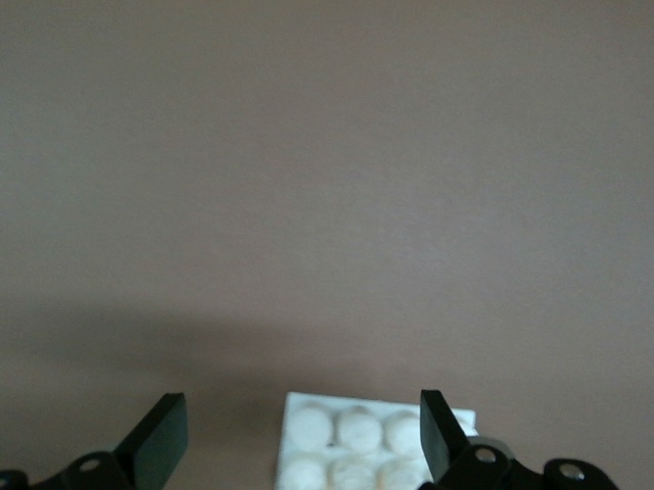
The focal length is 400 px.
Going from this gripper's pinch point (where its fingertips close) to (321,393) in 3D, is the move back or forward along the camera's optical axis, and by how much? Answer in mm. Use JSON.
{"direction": "forward", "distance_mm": 103}

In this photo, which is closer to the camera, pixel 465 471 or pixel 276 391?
pixel 465 471

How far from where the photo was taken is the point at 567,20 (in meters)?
0.296

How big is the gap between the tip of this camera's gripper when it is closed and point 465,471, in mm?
80

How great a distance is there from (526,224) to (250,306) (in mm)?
204

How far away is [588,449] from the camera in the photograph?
0.277 metres

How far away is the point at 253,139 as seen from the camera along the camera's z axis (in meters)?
0.274

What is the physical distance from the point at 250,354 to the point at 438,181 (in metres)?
0.178

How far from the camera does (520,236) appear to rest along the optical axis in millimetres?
283

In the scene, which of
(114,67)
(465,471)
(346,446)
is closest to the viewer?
(465,471)

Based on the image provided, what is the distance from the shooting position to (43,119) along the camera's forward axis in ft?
0.869

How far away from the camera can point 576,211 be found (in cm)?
28.7

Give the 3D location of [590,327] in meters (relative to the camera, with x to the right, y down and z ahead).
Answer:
(0.187, 0.056, 0.282)

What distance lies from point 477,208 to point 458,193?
0.058 ft

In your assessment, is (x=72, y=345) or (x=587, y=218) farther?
(x=587, y=218)

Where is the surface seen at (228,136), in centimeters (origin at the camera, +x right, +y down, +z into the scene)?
(-7.0, -7.8, 27.3)

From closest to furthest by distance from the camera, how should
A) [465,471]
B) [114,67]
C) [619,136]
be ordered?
1. [465,471]
2. [114,67]
3. [619,136]

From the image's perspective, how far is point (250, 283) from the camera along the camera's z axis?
10.55 inches

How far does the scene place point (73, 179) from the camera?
0.866 feet

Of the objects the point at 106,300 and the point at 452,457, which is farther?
the point at 106,300

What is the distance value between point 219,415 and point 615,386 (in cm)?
27.9

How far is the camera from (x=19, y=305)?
258mm

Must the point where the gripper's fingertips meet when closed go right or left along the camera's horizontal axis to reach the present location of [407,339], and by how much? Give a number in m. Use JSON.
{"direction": "right", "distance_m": 0.063}

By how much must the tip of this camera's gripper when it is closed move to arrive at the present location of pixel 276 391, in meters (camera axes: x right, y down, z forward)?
(-0.026, 0.033, 0.101)

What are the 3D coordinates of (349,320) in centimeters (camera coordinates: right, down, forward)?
(1.4, 4.8, 27.1)

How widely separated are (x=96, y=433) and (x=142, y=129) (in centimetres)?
20.5

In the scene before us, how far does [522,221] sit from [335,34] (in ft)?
0.623
